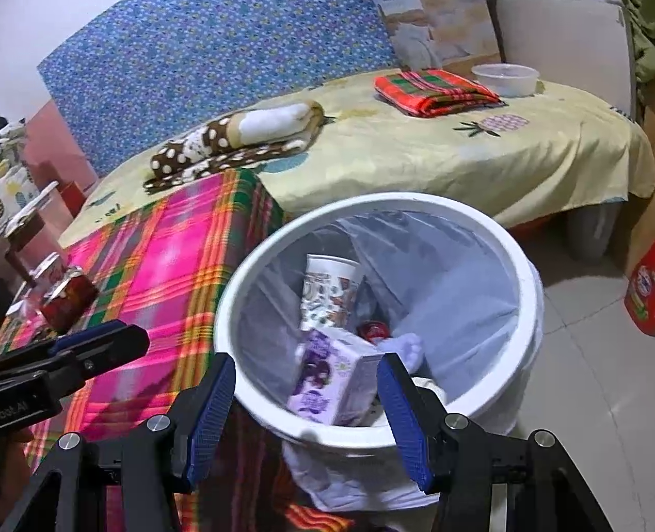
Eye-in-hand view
Do you think pixel (50, 319) or pixel (205, 105) is closer to the camera? Tell me briefly.
Answer: Going with pixel (50, 319).
Do you think pixel (353, 359) or pixel (522, 71) is closer to the camera? Tell me briefly.
Answer: Going with pixel (353, 359).
Do you think pixel (70, 319) or pixel (316, 193) is closer to the camera? Tell me briefly.
Answer: Going with pixel (70, 319).
